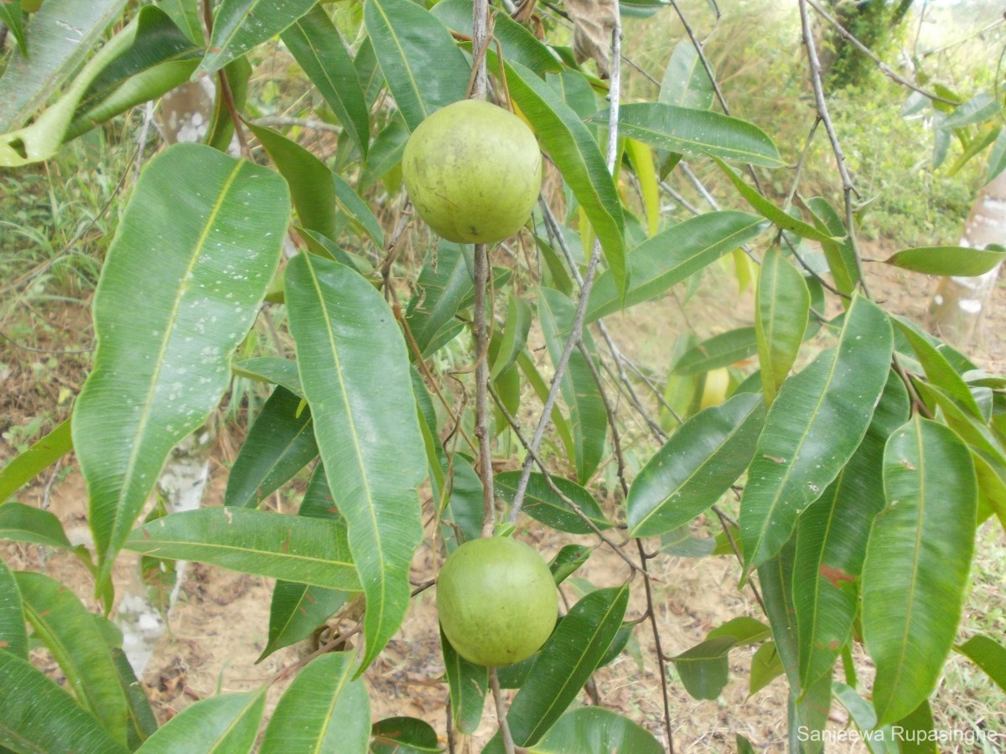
Measured across, the green round fruit near x=473, y=172 comes to 6.3 centimetres.
The length of the lanceolate green leaf near x=170, y=322 is about 17.4 centimetres.
Side to side, the width of the lanceolate green leaf near x=170, y=322 is about 5.8 centimetres.
The distance of the lanceolate green leaf near x=170, y=322 from the green round fruit near x=473, y=172 is about 14.9 centimetres.
Measured from the camera, the green round fruit near x=473, y=172 is 43.8 centimetres away.
